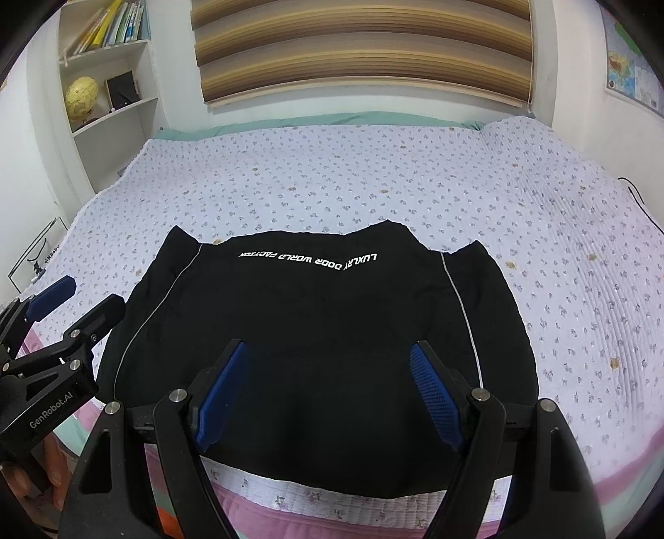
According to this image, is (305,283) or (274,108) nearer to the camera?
(305,283)

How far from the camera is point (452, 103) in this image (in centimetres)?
64.7

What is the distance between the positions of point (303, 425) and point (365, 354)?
0.08 m

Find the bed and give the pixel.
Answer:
(560, 248)

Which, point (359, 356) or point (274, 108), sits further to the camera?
point (274, 108)

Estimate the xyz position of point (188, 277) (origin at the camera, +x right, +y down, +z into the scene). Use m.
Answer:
(-0.183, -0.005, 0.297)

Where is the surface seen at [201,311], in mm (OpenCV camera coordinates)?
(-143, 34, 258)

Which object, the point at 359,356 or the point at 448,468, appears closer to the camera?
the point at 448,468

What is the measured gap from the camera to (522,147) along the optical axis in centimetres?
44.6

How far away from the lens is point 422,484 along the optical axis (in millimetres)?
138

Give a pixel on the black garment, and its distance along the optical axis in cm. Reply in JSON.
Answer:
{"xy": [315, 331], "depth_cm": 23.7}

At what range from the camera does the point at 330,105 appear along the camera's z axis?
0.74m

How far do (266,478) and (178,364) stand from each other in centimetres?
14.2

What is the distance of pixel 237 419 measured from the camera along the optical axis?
18.3 cm

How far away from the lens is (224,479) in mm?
175

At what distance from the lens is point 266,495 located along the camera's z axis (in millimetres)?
169

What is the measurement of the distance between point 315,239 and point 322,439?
9.15 inches

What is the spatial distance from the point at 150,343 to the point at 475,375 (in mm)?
333

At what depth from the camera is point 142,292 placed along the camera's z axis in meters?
0.28
